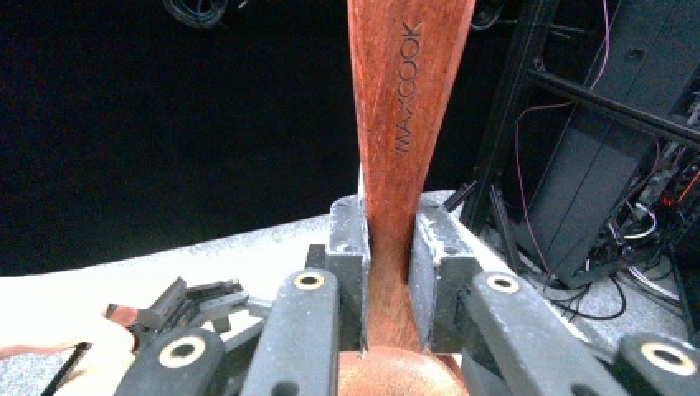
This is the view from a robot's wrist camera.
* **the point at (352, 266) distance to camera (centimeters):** 6.9
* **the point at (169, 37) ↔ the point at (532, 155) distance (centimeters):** 117.8
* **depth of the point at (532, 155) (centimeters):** 127.9
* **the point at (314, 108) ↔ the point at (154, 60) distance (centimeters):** 39.8
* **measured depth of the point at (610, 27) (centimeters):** 100.6
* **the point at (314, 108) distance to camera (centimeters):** 99.6
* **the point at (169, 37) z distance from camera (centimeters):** 77.5
